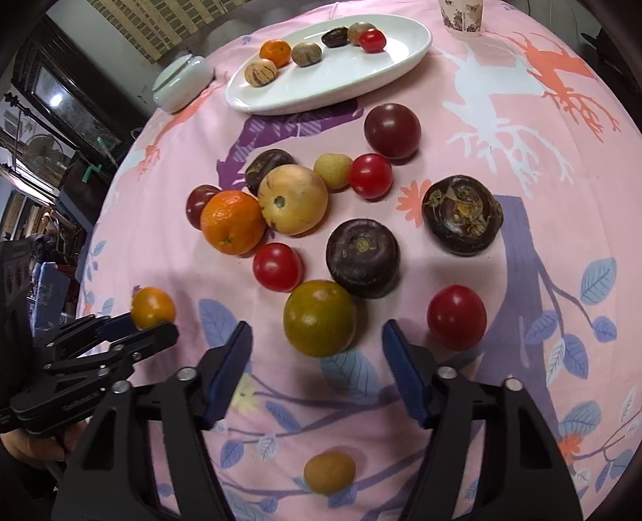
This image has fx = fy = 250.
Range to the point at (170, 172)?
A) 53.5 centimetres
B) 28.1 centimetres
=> B)
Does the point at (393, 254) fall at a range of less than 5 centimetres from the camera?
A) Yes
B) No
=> B)
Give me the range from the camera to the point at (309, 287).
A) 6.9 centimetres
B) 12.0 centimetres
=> B)
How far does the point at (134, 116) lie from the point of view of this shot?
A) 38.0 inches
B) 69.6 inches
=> A)
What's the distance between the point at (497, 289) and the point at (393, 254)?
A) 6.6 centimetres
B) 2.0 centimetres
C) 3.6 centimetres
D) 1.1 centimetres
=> A)
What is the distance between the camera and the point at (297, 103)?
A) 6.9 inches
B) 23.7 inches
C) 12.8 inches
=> A)
